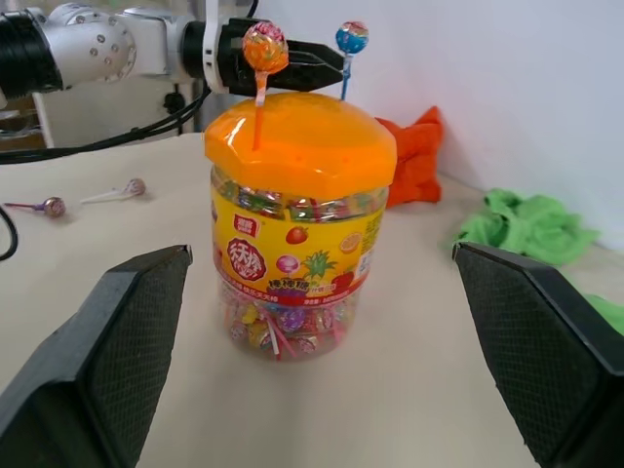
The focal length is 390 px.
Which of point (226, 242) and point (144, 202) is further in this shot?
point (144, 202)

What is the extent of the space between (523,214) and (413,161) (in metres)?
0.187

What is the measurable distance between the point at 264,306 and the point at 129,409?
25.2cm

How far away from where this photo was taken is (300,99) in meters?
0.284

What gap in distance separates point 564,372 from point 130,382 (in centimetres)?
7.3

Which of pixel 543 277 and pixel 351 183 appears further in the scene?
pixel 351 183

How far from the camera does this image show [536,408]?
6.8cm

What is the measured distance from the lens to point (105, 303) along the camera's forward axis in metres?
0.067

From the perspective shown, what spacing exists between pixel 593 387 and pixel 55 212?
560 mm

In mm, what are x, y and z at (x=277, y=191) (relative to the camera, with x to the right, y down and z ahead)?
(-17, -27, 259)

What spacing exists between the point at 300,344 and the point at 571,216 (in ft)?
1.603

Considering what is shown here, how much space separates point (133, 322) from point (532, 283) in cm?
7.4

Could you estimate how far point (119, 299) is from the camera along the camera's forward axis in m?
0.068

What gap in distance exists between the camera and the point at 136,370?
6.9 centimetres

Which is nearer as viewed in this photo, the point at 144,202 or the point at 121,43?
the point at 121,43

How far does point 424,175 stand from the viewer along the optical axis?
649mm

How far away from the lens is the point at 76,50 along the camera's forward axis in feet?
1.002

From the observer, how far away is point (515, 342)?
0.242 ft

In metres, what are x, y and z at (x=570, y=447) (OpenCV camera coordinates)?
(0.044, 0.035, 0.061)

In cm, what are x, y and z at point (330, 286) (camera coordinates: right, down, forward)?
(2.2, 4.4, 30.8)

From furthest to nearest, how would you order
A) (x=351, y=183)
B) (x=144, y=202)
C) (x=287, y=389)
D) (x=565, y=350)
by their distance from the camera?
(x=144, y=202) > (x=287, y=389) > (x=351, y=183) > (x=565, y=350)

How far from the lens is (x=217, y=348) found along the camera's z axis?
0.356 metres

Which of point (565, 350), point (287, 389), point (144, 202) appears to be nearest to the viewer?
point (565, 350)
